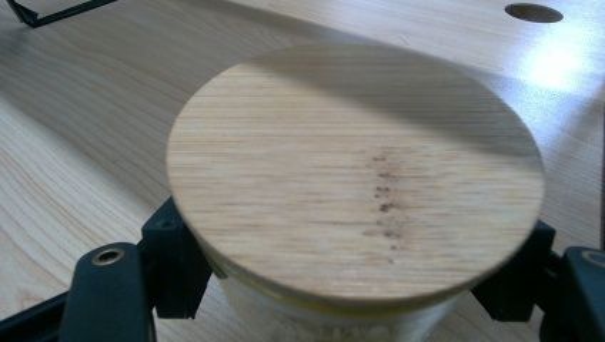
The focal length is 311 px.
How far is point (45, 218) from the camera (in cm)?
14.6
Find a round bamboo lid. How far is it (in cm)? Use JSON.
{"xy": [357, 171], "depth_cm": 4.4}
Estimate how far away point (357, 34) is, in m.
0.271
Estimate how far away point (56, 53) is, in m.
0.256
